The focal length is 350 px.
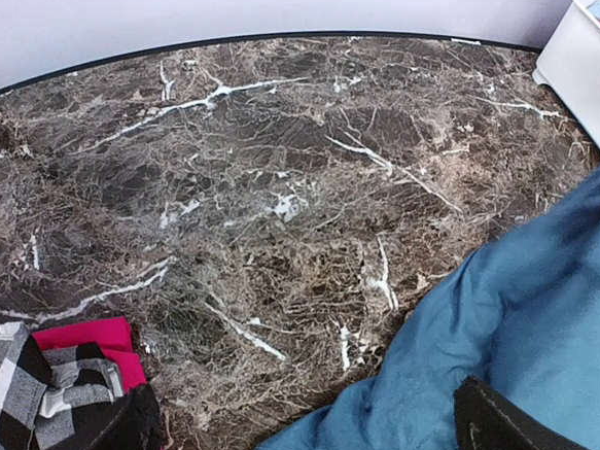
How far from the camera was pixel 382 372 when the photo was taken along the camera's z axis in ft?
0.90

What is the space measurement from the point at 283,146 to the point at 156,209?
0.473ft

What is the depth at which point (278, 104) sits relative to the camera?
38.2 cm

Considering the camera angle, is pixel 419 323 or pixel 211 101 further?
pixel 211 101

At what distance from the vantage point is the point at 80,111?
353 millimetres

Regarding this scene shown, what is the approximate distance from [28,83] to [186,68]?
24.6 cm

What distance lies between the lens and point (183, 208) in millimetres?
327

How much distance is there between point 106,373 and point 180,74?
336mm

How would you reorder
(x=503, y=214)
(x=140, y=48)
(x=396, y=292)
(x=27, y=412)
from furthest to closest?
(x=140, y=48)
(x=503, y=214)
(x=396, y=292)
(x=27, y=412)

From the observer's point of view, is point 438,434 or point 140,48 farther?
point 140,48

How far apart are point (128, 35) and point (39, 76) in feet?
0.50

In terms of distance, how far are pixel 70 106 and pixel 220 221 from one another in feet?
0.83

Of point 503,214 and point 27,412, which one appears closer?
point 27,412

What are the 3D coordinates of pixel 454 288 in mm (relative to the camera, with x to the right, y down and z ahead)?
(146, 61, 309)

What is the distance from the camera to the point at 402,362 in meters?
0.28

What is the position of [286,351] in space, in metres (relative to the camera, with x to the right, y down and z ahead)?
(-0.012, 0.109, 0.291)

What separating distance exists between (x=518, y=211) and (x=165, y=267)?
0.40 metres

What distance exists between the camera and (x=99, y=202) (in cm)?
31.8

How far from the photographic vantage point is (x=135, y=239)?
31.0 cm

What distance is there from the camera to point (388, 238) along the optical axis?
1.113 ft

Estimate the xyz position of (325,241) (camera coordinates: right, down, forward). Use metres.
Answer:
(0.024, 0.015, 0.331)

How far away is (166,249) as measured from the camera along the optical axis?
1.019ft

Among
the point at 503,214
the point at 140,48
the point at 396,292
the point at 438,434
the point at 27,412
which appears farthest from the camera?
the point at 140,48
